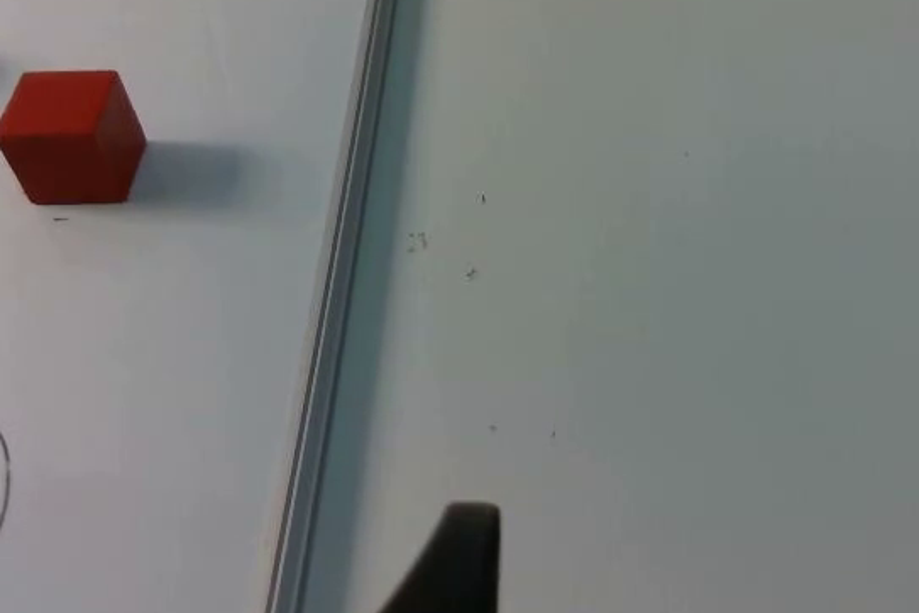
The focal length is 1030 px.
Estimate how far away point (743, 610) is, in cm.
39.4
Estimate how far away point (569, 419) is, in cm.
45.3
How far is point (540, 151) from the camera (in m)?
0.57
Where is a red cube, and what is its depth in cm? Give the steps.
Pixel: (71, 134)
Opposite edges: (72, 71), (72, 204)
Size in pixels = 204 - 71 = 133 px
Physical size ≈ 6.7 cm
Depth = focal length * physical size / size in pixels = 1030 * 6.7 / 133 = 51.9 cm
